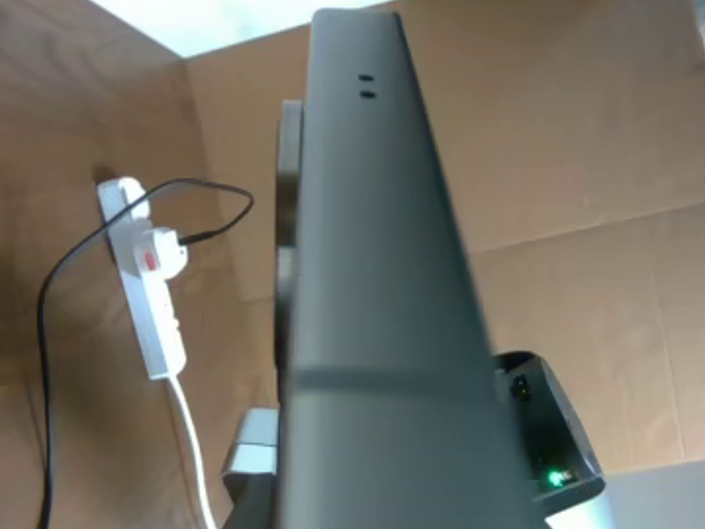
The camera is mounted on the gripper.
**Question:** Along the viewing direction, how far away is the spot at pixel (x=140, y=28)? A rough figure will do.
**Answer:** 853 mm.

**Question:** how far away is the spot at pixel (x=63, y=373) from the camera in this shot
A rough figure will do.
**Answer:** 493 mm.

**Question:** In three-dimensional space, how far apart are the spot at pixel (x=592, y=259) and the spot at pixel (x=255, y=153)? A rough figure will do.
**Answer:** 571 mm.

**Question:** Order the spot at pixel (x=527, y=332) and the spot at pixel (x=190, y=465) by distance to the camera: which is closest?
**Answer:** The spot at pixel (x=190, y=465).

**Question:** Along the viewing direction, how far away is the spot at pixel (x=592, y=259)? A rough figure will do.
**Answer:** 1027 mm.

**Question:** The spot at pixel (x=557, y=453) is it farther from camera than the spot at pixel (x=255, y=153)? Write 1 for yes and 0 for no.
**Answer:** 0

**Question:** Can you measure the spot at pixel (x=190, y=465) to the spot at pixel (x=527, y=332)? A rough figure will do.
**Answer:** 595 mm.

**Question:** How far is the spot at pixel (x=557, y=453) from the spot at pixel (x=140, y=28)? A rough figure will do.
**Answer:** 800 mm.

